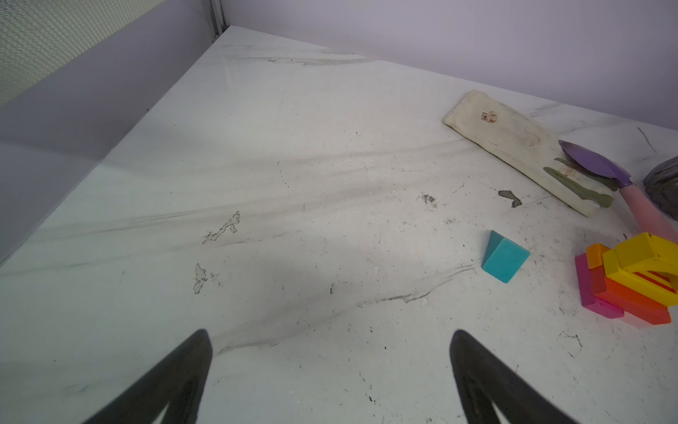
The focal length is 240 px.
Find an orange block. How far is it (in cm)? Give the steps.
Position in the image: (594, 251)
Edges: (589, 269), (600, 244)
Span in pixels = sqrt((600 - 589)^2 + (269 - 244)^2) = 27 px
Physical span ≈ 2.9 cm
Distance = focal length * physical span / span in pixels = 240 * 2.9 / 27 = 25.8 cm
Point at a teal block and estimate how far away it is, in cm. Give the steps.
Position in the image: (507, 257)
Edges: (491, 275), (511, 241)
Span in pixels = sqrt((511 - 491)^2 + (275 - 241)^2) = 39 px
Physical span ≈ 4.1 cm
Distance = focal length * physical span / span in pixels = 240 * 4.1 / 39 = 25.2 cm
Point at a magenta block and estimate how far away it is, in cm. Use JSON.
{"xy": [594, 304], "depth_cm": 25.2}
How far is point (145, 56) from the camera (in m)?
0.362
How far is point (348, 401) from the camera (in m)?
0.197
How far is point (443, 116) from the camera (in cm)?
41.2
